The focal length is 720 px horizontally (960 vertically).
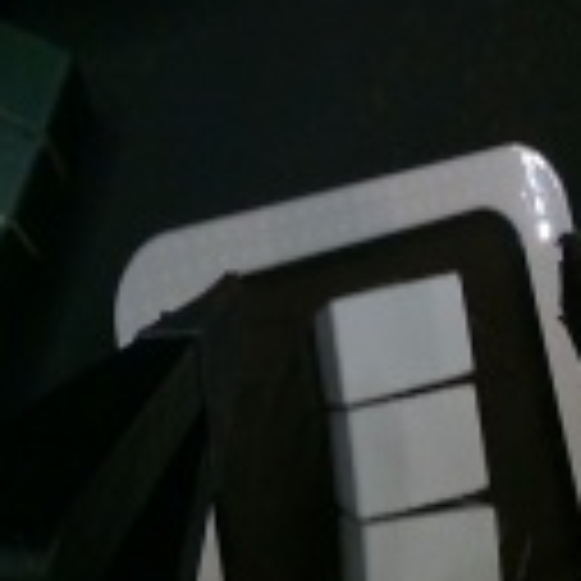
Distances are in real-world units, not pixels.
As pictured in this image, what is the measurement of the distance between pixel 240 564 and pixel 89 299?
0.087 metres

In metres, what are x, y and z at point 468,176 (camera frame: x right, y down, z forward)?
(0.060, -0.029, 0.234)

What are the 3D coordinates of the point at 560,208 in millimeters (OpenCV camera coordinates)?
(92, -21, 235)

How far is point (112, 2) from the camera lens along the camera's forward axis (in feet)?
0.875

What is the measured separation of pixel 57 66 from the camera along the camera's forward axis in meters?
0.219

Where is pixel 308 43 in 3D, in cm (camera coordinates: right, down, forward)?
(0.7, -7.1, 27.0)

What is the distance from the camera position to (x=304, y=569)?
0.710 ft

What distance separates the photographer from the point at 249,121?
0.265m

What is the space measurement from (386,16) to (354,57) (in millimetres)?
19

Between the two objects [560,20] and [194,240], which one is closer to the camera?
[194,240]

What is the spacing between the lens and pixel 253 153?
0.264 m

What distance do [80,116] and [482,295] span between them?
0.459ft

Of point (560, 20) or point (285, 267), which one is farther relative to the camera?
point (560, 20)

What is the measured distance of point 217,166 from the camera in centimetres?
26.2

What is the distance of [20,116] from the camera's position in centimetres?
21.6

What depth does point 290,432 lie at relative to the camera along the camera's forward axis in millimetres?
220

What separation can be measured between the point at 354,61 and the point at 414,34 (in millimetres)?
26

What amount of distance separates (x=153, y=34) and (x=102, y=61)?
19 mm

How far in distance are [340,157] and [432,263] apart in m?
0.054

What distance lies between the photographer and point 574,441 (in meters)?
0.224
